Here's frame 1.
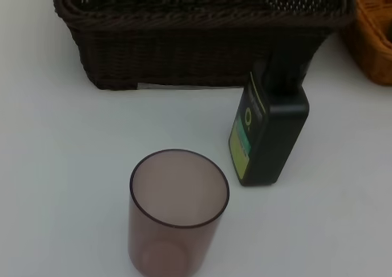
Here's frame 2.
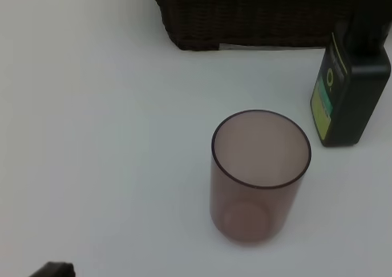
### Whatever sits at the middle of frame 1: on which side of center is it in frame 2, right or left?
Right

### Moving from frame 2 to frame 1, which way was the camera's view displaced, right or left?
Right

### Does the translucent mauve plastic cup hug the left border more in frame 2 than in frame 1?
No

